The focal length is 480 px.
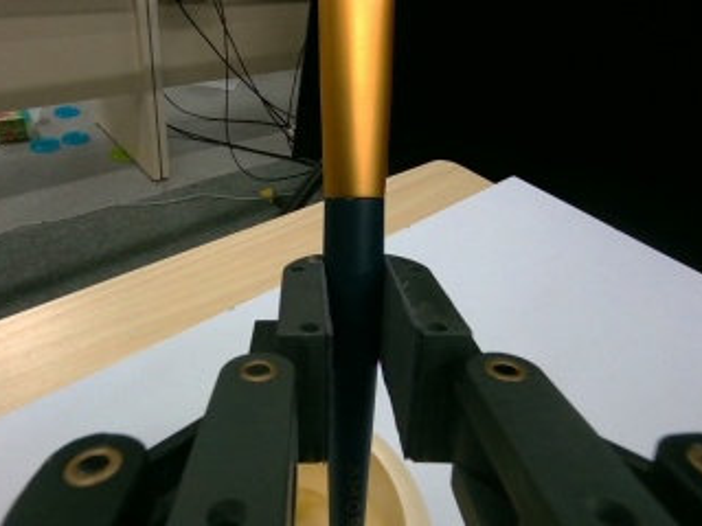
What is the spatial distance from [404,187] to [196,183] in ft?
4.365

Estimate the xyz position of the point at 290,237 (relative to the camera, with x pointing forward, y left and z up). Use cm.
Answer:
(46.4, 6.0, 2.5)

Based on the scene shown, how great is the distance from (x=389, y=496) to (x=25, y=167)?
1.908 metres

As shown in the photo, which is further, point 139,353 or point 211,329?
point 211,329

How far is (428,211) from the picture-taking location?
53.8 cm

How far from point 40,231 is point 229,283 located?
4.251 ft

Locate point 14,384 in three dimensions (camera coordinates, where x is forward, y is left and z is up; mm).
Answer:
(290, 218, -79)

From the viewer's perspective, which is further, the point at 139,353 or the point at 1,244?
the point at 1,244

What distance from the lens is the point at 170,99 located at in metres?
2.209

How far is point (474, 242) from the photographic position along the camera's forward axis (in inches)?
18.42

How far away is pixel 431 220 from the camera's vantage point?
0.484 metres

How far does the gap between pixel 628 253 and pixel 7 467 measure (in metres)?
0.538

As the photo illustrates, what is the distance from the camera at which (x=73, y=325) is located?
1.098 feet

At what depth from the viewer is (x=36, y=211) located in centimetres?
144.1

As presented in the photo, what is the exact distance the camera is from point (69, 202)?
1.502 metres

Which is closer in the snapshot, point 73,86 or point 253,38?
point 73,86

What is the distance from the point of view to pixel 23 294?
46.77 inches

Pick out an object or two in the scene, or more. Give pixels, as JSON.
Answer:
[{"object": "brush", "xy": [354, 220]}]
